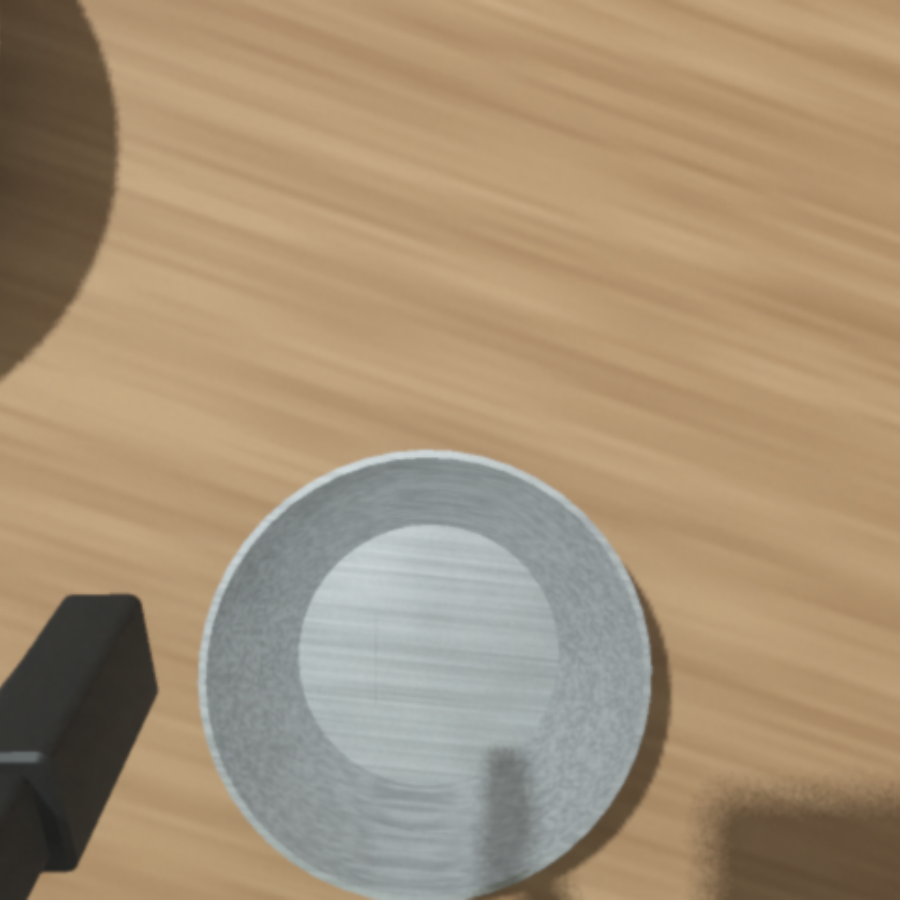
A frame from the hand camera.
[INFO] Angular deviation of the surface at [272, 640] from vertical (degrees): 35
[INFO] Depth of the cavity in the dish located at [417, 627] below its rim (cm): 2.3
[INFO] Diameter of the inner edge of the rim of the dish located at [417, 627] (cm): 8.5
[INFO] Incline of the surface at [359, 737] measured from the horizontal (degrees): 0
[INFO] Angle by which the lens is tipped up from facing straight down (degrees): 1
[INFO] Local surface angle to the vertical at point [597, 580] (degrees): 31
